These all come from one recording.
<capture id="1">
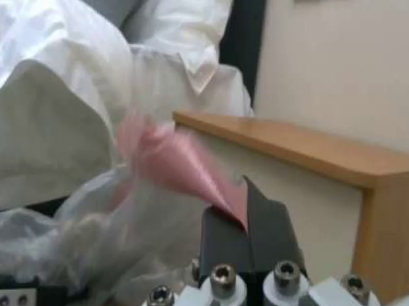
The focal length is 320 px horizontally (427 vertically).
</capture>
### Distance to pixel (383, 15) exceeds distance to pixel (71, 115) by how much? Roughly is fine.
14 cm

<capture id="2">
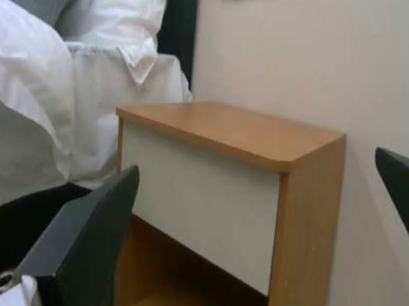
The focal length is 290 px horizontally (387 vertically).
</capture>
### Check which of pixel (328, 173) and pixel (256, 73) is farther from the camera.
Pixel (256, 73)

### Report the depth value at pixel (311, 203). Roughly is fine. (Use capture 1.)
40 cm

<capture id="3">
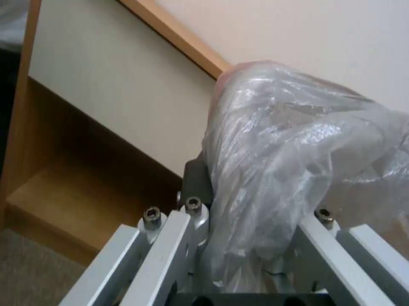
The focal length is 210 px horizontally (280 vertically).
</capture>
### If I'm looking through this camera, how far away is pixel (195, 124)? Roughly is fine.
35 cm

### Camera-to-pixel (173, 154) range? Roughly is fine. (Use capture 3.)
37 cm

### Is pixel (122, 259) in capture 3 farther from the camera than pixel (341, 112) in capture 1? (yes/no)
No

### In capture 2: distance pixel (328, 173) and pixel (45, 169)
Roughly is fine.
53 cm

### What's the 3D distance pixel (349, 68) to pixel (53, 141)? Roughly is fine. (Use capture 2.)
60 cm

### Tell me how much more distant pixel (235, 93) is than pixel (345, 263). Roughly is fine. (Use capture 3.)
4 cm

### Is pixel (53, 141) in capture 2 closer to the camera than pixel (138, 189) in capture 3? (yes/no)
Yes

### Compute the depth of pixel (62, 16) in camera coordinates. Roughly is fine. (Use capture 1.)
45 cm

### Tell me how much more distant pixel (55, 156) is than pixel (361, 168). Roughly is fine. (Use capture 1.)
15 cm

